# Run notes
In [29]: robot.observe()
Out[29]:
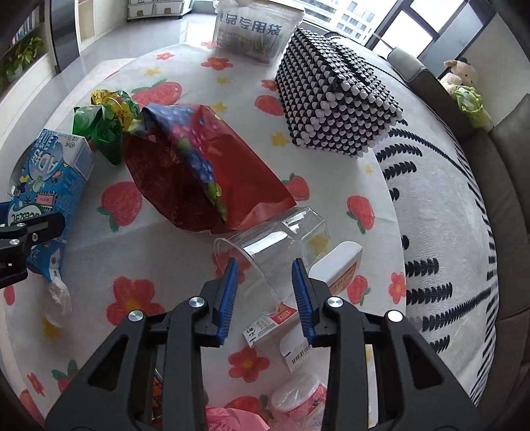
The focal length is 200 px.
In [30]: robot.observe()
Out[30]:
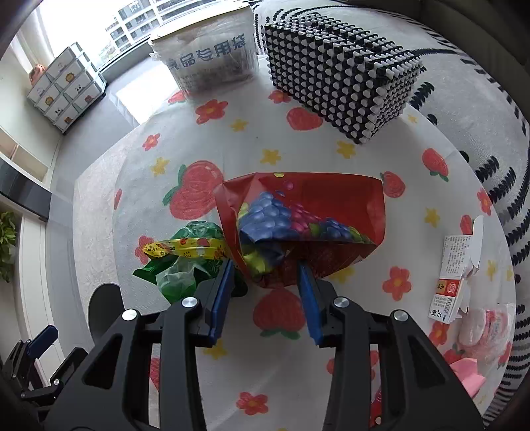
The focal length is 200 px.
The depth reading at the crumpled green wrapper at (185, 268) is 13.8 centimeters.
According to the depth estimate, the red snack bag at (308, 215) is 12.5 centimeters from the camera.
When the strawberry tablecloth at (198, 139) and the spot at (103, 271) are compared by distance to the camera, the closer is the strawberry tablecloth at (198, 139).
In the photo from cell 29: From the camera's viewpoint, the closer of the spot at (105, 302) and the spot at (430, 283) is the spot at (105, 302).
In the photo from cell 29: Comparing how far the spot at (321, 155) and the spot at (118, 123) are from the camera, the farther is the spot at (321, 155).
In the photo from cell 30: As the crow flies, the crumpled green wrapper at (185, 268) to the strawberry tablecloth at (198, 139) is 19.2 centimeters.
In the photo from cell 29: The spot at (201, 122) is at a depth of 13.7 centimeters.
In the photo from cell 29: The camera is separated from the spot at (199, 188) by 14.3 centimeters.
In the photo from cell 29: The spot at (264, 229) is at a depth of 14.3 centimeters.
